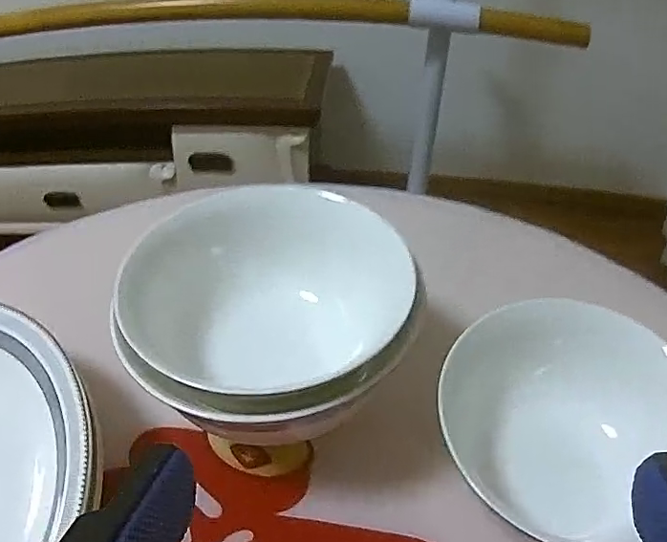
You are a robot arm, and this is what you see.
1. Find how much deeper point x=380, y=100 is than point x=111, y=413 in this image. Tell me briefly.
Just about 116.8 centimetres.
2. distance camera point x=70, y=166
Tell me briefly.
Close to 121.4 centimetres.
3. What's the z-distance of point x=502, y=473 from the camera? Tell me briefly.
22.4 centimetres.
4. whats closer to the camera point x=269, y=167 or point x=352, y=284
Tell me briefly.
Looks like point x=352, y=284.
